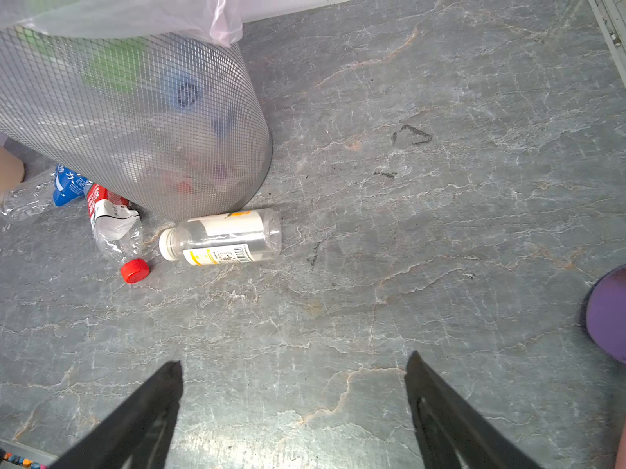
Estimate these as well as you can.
Q1. Given the red cap at (x=134, y=271), is the white-capped bottle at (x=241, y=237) left or right of it in the image?
A1. right

Q2. Is the white-capped bottle thinner than 0.1 m across?
A2. Yes.

